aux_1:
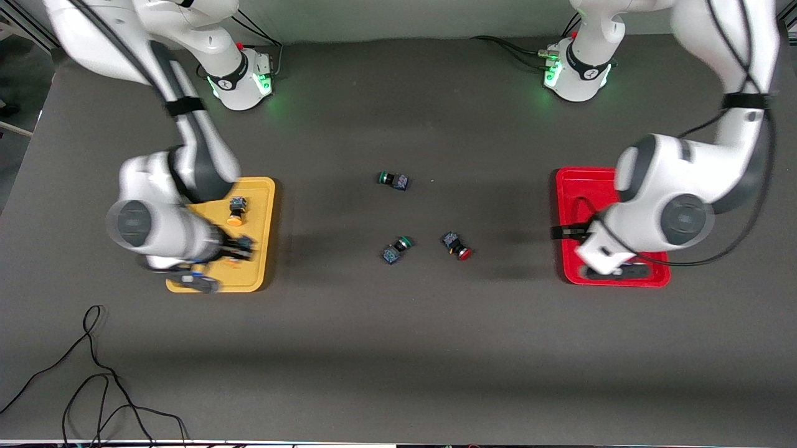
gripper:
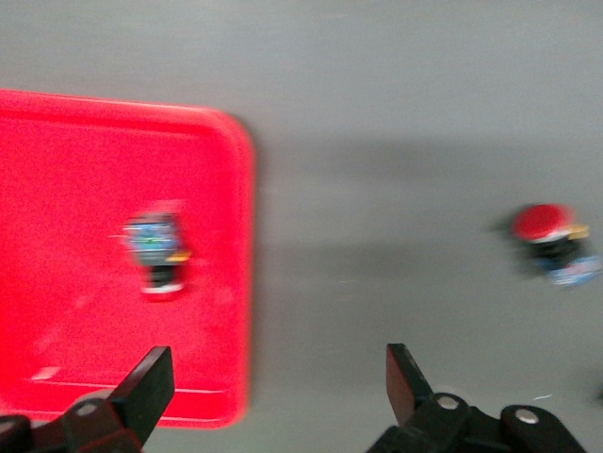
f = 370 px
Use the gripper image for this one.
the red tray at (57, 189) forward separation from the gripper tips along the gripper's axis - 15.6 centimetres
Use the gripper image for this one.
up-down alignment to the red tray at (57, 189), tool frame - up: 8.5 centimetres
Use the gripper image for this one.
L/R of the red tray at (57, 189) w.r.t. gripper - left
